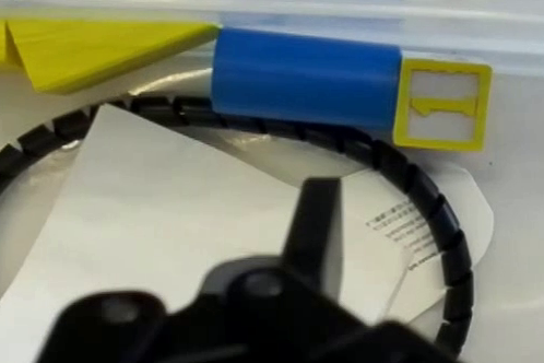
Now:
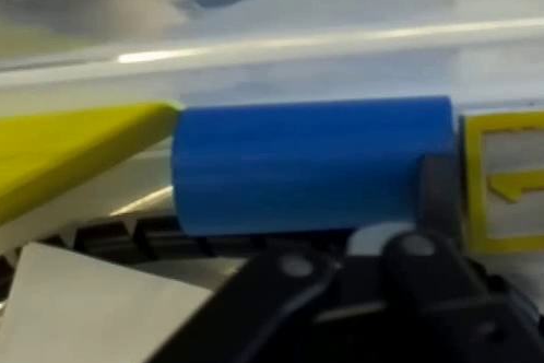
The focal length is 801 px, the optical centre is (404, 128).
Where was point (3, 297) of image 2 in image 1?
[80, 138]
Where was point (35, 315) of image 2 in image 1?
[101, 154]
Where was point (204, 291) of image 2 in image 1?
[216, 151]
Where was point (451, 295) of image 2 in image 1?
on the gripper
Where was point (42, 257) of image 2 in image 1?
[111, 114]
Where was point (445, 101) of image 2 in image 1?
[396, 50]
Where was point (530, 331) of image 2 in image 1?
on the gripper
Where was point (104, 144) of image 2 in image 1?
[168, 46]
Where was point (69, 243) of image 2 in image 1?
[128, 106]
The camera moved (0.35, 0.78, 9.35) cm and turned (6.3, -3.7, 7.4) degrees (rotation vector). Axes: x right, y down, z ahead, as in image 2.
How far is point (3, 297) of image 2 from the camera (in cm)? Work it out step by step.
Same point in image 1: (80, 138)
Lens distortion: small
Without the rotation = (80, 138) rotated by (-6.3, 3.7, -7.4) degrees = (145, 263)
Disparity in x = 145 - 3 = 142 px
Pixels from centre = 145 - 404 = -259 px
Depth = (focal length * move right - pixels from centre * move ahead) / disparity = (801 * 0.35 - (-259) * 9.35) / 142 = (280.35 - (-2421.65)) / 142 = 2702 / 142 = 19.0 cm
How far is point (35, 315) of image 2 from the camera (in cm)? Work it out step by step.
Same point in image 1: (101, 154)
Lens distortion: small
Without the rotation = (101, 154) rotated by (-6.3, 3.7, -7.4) degrees = (167, 276)
Disparity in x = 167 - 35 = 132 px
Pixels from centre = 167 - 404 = -237 px
Depth = (focal length * move right - pixels from centre * move ahead) / disparity = (801 * 0.35 - (-237) * 9.35) / 132 = (280.35 - (-2215.95)) / 132 = 2496.3 / 132 = 18.9 cm
